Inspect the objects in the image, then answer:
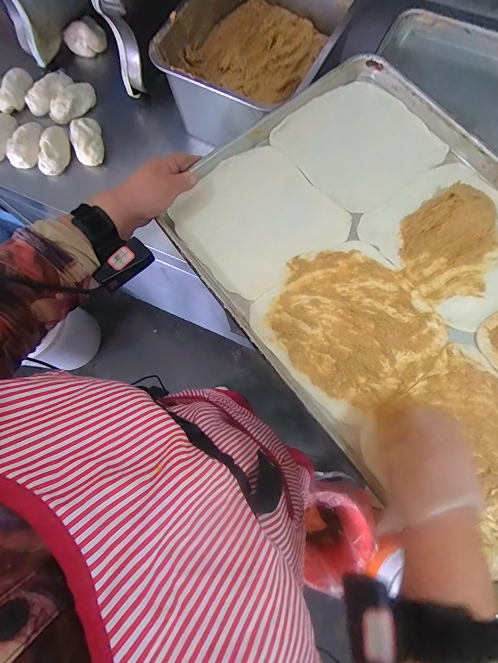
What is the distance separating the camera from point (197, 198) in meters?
0.446

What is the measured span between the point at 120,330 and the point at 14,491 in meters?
1.231

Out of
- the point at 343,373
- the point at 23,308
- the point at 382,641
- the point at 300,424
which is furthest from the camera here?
the point at 300,424

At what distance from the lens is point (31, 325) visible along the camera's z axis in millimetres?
337

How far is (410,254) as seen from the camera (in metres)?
0.410

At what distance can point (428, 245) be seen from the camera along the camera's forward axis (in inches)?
16.19

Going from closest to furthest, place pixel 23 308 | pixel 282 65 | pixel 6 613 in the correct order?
pixel 6 613
pixel 23 308
pixel 282 65

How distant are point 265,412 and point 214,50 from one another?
1.108m

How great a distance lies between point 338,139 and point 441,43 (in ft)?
0.910

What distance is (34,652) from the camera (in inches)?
5.04

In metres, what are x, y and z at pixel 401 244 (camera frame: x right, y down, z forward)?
(0.198, -0.113, 0.414)

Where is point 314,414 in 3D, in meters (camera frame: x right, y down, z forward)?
(0.071, 0.090, 0.346)

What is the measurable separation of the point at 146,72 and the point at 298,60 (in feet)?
0.984

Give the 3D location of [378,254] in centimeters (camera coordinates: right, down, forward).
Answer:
(16.8, -10.0, 41.4)

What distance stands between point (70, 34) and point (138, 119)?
0.734 feet

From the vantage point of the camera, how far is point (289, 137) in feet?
1.505

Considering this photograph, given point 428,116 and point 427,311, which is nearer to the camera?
point 427,311

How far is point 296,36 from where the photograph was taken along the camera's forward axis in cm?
63.9

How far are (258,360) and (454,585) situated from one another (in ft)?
3.489

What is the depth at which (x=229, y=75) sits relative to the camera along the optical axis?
0.611m

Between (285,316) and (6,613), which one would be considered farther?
(285,316)

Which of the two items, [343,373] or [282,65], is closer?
[343,373]

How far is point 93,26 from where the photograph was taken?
0.676 meters
